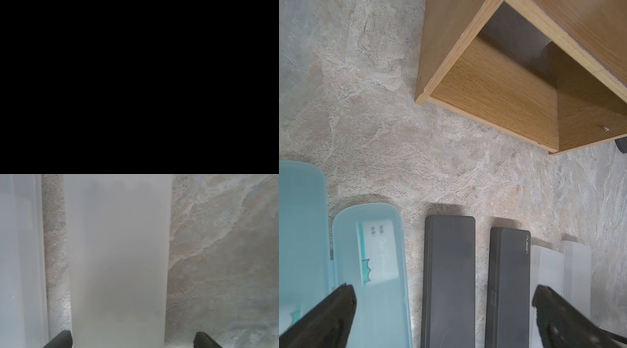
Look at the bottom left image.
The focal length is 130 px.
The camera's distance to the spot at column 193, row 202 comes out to 106 mm.
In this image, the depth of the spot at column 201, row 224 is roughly 109 mm.
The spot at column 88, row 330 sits 116 mm from the camera.
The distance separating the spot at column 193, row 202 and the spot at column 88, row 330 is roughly 138 mm.
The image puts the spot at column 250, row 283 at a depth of 116 mm.
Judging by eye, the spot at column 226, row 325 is 121 mm from the camera.
